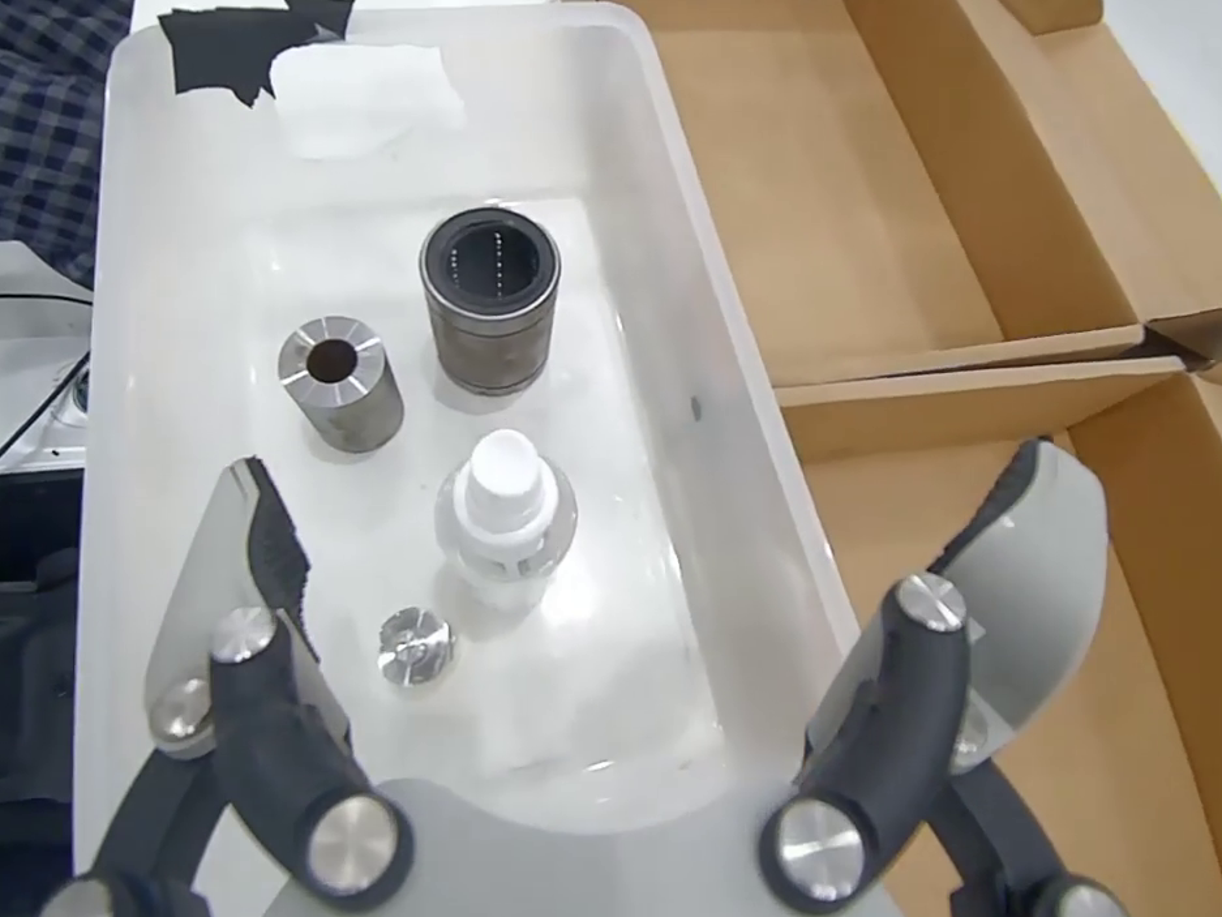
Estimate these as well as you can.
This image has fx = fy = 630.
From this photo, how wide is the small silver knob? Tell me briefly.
Probably around 0.023m.

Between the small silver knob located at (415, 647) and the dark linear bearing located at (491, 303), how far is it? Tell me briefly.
That's roughly 0.119m.

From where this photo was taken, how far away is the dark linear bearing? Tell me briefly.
I'd estimate 0.223m.

